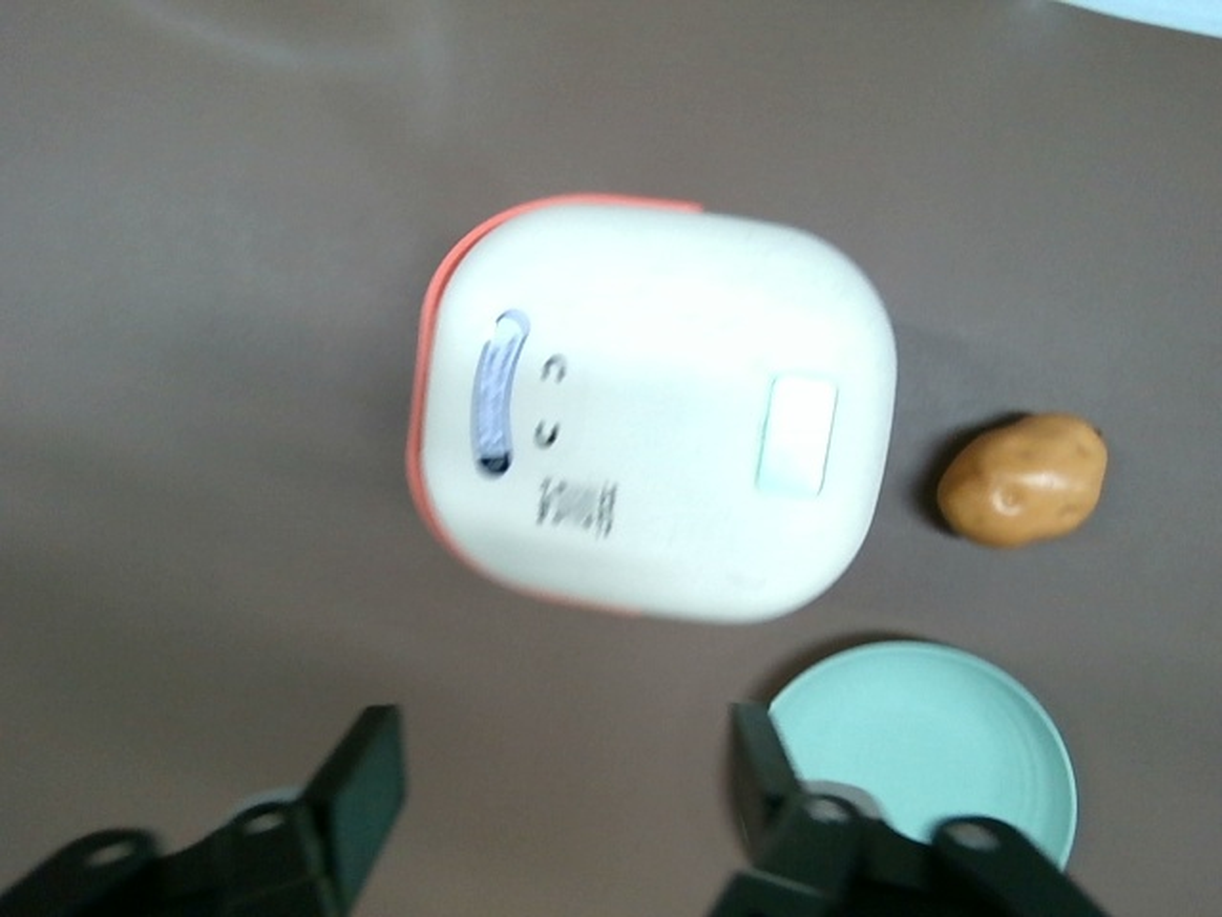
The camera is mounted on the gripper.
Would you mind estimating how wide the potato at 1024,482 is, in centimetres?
roughly 9 cm
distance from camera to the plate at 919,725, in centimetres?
46 cm.
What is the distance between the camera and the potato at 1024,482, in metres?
Roughly 0.40 m.
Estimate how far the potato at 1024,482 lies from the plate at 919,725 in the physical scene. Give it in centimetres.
They're about 17 cm apart.
